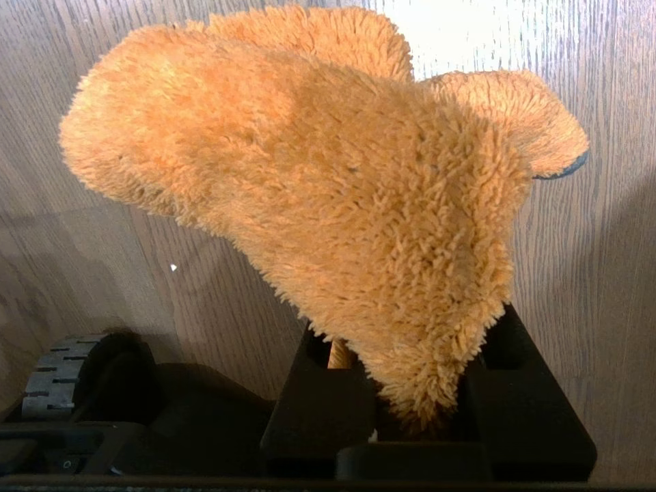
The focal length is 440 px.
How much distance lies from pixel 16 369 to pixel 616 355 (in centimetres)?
76.0

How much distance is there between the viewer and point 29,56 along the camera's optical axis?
1.410 feet

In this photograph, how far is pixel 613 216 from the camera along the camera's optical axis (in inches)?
17.60

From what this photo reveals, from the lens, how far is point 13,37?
42.4 cm

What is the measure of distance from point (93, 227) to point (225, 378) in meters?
0.236

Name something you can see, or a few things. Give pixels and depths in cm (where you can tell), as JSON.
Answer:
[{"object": "floor", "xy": [646, 206], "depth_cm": 43.9}, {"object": "wheel", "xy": [59, 378], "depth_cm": 44.4}, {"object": "fuzzy orange cloth", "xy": [338, 178]}]

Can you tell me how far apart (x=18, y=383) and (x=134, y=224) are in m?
0.299

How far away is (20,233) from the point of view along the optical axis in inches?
19.92

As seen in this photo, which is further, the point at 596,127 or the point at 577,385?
the point at 577,385

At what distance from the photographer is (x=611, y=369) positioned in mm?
524

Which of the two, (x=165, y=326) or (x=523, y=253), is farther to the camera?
(x=165, y=326)

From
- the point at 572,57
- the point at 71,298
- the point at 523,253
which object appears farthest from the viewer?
the point at 71,298

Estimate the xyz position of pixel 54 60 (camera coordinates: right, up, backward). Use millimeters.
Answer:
(-258, 175, -429)

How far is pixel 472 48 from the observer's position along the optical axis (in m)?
0.395

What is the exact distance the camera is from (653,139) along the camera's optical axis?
0.412m

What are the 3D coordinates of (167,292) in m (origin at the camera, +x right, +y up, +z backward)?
(-0.187, -0.053, -0.521)

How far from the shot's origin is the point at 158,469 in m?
0.348

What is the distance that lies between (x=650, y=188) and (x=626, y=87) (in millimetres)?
112
